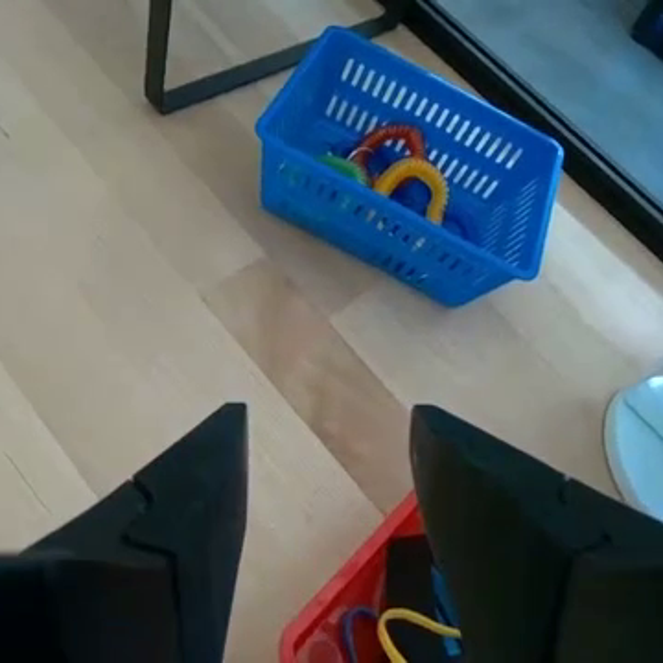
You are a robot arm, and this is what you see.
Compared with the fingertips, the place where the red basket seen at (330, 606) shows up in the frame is lower.
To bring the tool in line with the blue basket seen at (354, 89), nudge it right.
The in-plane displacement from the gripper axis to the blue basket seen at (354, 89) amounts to 1.3 inches right and 2.6 inches up.
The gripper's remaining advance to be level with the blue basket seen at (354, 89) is 11.5 inches.
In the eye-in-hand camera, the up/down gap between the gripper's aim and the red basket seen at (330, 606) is 4.2 inches down.
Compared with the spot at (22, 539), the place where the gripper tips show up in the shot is higher.
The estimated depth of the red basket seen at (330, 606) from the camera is 8.1 inches.
